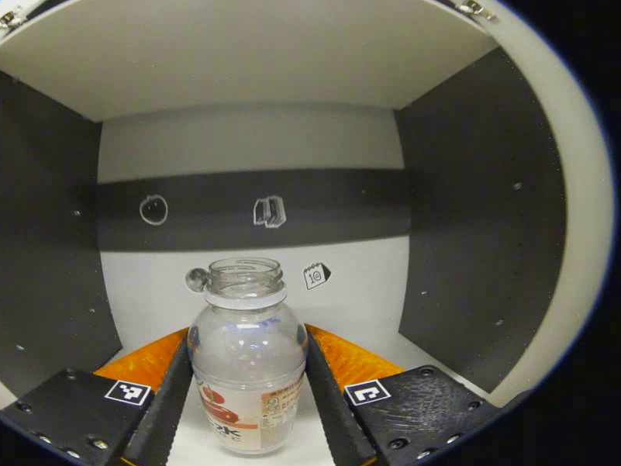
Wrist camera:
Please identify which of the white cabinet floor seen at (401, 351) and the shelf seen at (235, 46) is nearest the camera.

the shelf

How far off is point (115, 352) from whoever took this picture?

252 millimetres

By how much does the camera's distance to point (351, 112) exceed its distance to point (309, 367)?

210 millimetres

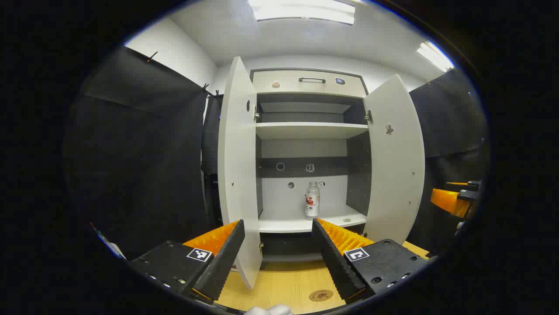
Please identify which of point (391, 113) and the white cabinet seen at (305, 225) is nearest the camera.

point (391, 113)

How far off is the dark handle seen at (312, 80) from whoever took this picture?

466 millimetres

